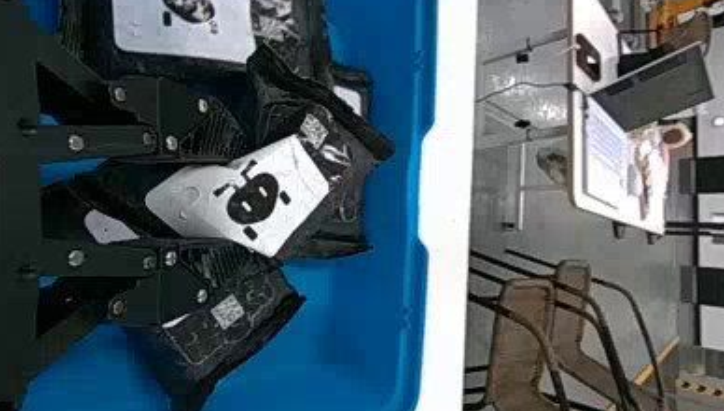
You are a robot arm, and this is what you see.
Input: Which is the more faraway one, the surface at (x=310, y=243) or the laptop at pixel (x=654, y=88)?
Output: the laptop at pixel (x=654, y=88)
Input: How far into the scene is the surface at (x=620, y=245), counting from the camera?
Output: 381.4 cm
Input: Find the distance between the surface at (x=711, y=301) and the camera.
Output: 608.3 cm
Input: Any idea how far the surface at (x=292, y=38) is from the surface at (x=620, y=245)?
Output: 441.7 cm
